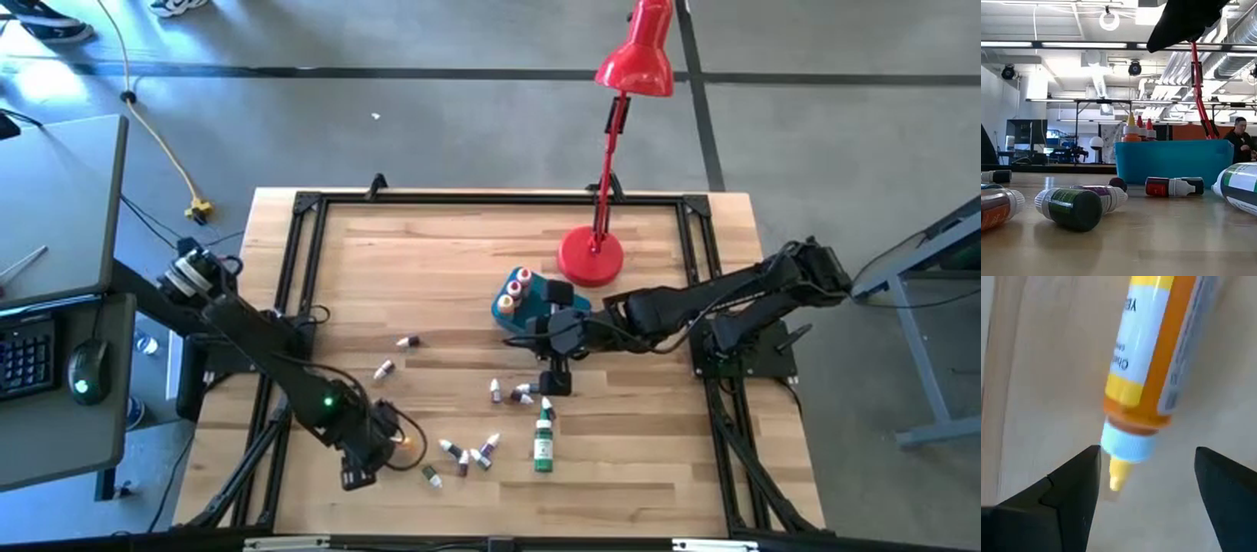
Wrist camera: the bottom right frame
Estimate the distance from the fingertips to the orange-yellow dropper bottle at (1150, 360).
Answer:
1.7 inches in a straight line.
